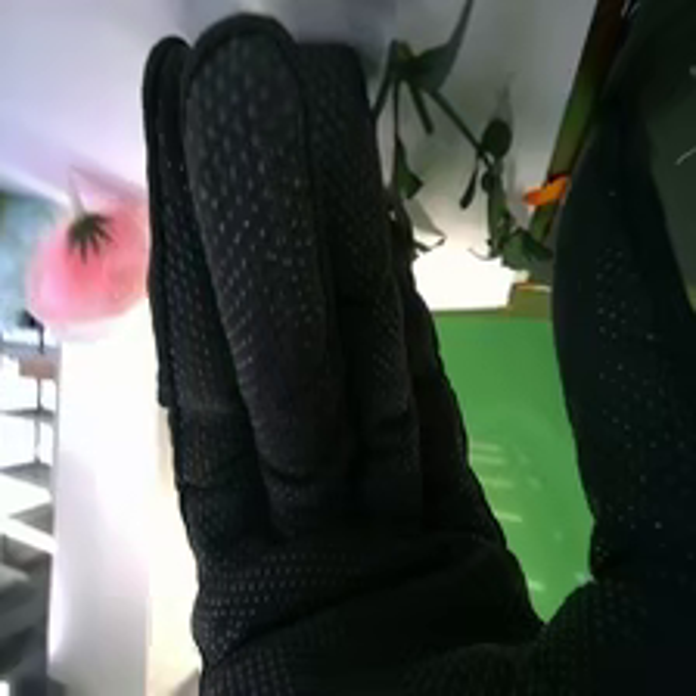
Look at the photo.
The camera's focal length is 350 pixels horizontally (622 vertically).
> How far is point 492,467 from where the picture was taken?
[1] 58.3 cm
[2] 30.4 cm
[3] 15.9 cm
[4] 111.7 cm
4
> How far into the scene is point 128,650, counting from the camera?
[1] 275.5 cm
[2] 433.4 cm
1
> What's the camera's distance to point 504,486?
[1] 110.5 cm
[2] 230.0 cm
1
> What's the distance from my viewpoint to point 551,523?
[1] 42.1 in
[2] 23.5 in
1
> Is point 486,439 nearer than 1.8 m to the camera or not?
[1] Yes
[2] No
1
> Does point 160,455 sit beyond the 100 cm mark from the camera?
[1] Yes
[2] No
1
